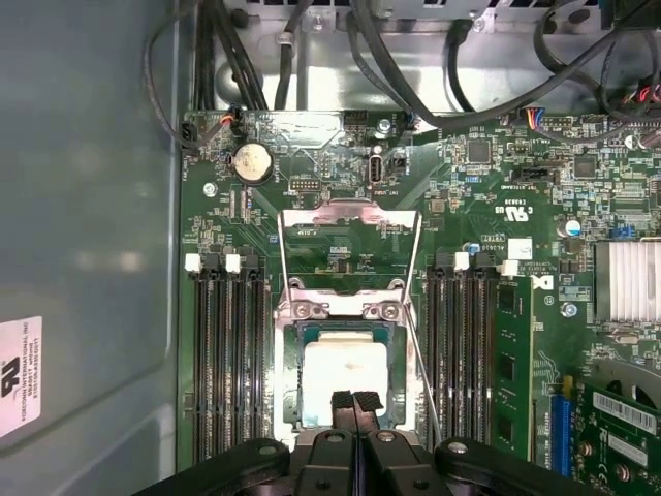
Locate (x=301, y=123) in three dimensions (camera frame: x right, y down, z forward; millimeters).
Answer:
(-15, -71, 224)

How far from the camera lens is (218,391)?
0.219 m

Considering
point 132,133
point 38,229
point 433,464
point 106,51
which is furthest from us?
point 132,133

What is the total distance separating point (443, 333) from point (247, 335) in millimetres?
105

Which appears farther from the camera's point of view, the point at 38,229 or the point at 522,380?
the point at 522,380

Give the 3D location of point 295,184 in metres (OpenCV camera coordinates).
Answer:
(-0.017, -0.037, 0.223)

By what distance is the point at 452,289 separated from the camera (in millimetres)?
218

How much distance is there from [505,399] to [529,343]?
1.38 inches

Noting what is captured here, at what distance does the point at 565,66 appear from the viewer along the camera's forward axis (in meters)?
0.209

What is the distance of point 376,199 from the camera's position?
0.726 feet

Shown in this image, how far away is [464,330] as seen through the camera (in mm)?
217

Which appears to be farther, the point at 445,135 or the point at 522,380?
the point at 445,135

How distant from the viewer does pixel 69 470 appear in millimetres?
135

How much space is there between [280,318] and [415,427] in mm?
92

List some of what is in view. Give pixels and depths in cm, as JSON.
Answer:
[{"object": "cpu", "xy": [346, 366], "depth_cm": 21.2}]

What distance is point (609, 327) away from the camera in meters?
0.219

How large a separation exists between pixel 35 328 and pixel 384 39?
0.732 feet

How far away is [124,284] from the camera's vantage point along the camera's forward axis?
0.169 meters
